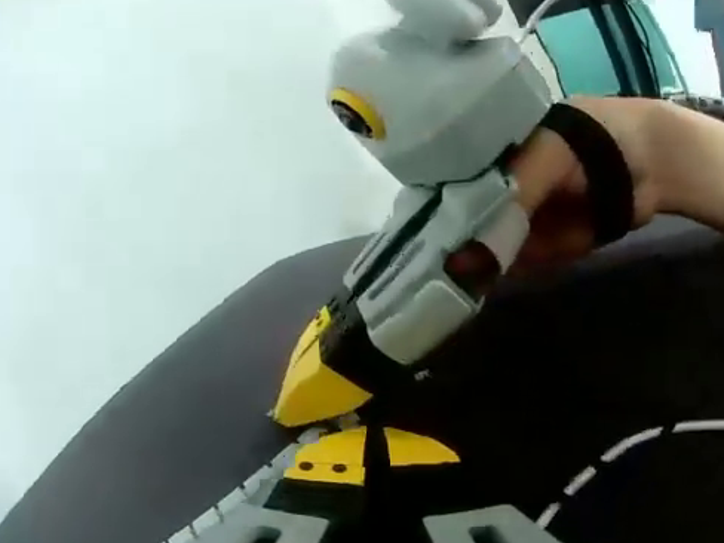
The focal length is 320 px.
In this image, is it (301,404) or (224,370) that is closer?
(301,404)

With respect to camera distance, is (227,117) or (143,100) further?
(227,117)

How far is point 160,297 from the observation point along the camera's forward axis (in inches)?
14.39

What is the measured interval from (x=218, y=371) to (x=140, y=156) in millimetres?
342

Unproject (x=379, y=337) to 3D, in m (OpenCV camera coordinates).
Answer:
(0.005, 0.021, 0.098)

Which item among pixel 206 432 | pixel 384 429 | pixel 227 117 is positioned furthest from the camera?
pixel 227 117

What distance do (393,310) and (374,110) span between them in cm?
6.9

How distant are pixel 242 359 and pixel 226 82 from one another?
0.516m

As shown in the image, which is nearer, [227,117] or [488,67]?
[488,67]

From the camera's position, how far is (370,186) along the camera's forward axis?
819mm

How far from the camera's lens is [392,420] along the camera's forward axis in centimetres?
12.6

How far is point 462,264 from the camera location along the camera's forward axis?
94mm

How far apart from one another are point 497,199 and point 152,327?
42.4 cm

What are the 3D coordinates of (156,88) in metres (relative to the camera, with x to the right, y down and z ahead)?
(-0.331, -0.299, 0.360)

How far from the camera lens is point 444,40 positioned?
0.081 m

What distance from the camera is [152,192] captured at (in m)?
0.365

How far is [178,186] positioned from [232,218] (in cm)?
10.8

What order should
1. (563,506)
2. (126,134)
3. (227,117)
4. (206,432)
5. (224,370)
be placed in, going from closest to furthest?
(563,506) → (206,432) → (224,370) → (126,134) → (227,117)

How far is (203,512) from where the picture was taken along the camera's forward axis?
0.331ft

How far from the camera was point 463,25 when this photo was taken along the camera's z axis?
0.076 metres

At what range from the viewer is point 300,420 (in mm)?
118

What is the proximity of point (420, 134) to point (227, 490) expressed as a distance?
0.171 m

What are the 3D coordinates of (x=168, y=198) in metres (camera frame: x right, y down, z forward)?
(-0.283, -0.111, 0.388)
